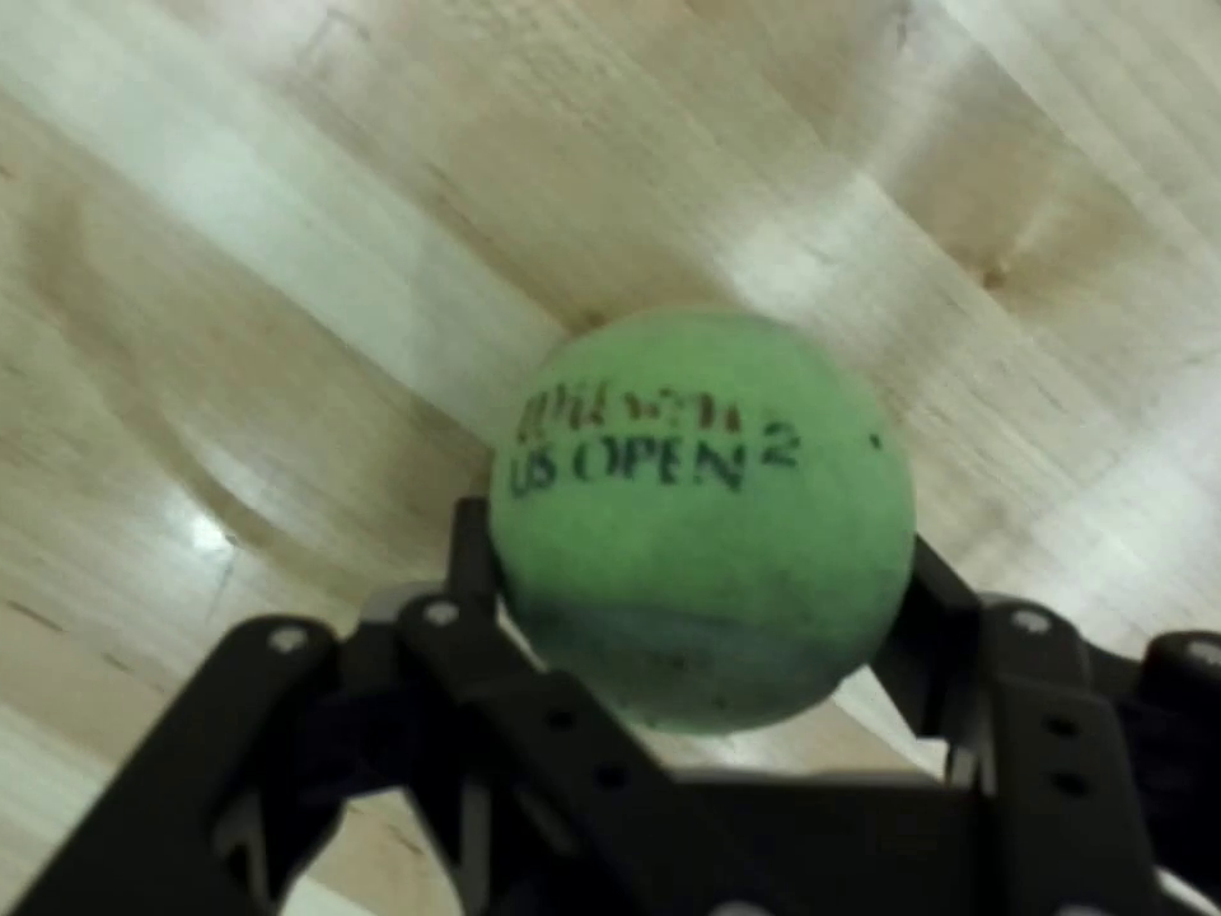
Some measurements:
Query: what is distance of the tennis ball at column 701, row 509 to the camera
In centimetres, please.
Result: 11.5 cm
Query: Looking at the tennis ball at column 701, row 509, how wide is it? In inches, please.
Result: 2.3 in
